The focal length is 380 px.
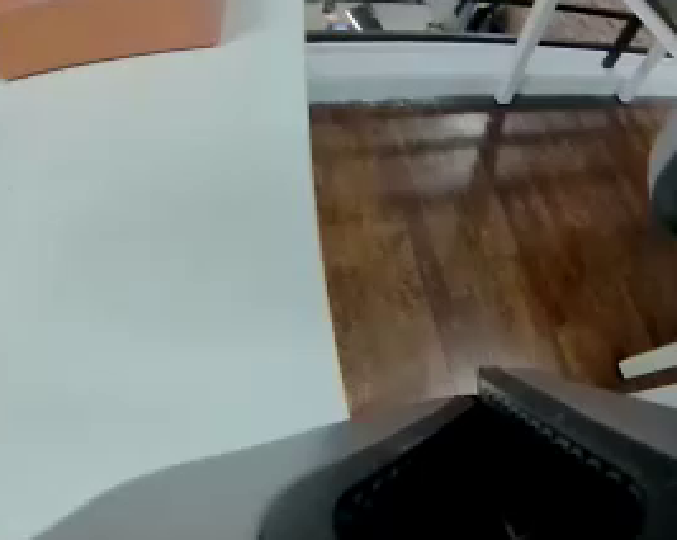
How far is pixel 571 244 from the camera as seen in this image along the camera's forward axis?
1.097 metres

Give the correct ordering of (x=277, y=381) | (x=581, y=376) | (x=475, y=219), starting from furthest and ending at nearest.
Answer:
(x=475, y=219) > (x=581, y=376) > (x=277, y=381)

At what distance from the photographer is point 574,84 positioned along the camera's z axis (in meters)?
1.329

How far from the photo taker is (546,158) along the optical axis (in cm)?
122.8

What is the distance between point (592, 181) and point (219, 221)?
4.553 feet

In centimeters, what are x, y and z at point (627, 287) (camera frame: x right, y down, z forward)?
(92.7, 9.6, 102.9)

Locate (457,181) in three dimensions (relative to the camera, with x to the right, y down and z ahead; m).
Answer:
(0.386, -0.291, 1.198)

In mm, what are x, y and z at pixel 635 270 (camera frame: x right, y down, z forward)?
(985, 38, 1048)

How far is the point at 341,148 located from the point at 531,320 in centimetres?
81.8

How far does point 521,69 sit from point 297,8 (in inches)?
45.50

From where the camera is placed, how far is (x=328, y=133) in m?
1.278

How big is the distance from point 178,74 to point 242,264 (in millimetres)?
213

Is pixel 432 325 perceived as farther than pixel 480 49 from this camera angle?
No

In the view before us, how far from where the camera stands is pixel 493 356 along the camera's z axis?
3.240 feet

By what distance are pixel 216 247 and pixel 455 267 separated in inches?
35.64

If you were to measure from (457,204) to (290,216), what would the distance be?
0.979 meters

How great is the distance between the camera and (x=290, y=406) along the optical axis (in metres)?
0.246

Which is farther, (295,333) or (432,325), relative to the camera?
(432,325)

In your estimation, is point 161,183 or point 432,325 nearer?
point 161,183

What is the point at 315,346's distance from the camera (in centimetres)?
25.8

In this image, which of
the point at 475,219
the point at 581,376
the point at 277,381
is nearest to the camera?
the point at 277,381

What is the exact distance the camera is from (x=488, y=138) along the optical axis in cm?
126.9

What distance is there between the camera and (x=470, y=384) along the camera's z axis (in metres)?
0.964
